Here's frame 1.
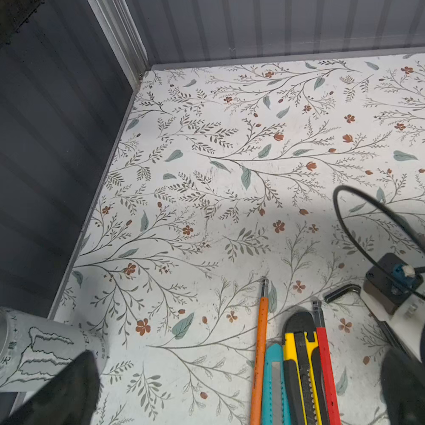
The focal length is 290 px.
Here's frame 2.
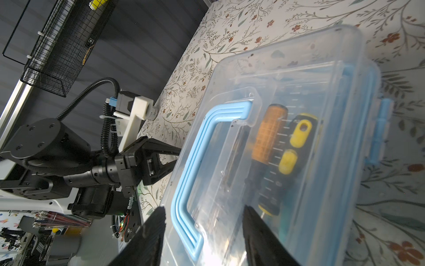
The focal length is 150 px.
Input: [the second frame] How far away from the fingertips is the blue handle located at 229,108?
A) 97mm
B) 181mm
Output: A)
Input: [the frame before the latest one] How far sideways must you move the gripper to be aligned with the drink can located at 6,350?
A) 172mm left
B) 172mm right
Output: A)
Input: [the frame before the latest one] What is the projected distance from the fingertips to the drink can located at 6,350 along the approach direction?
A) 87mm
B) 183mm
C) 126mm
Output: A)
